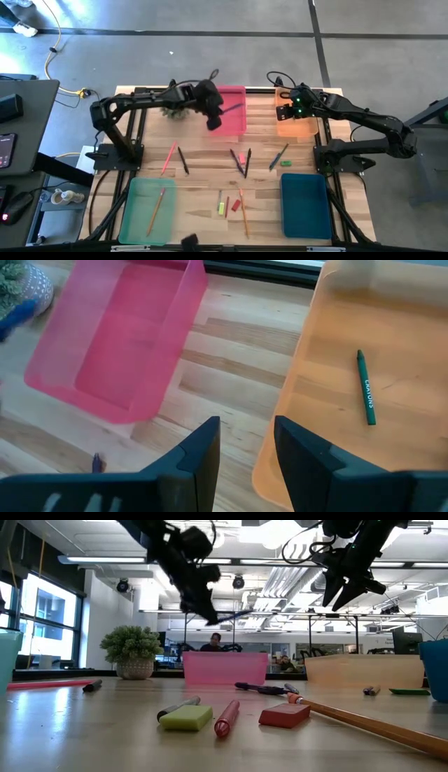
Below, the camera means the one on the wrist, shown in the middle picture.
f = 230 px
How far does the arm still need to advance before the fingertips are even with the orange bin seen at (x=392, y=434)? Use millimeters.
About 119 millimetres.
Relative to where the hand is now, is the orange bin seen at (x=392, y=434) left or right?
Right.
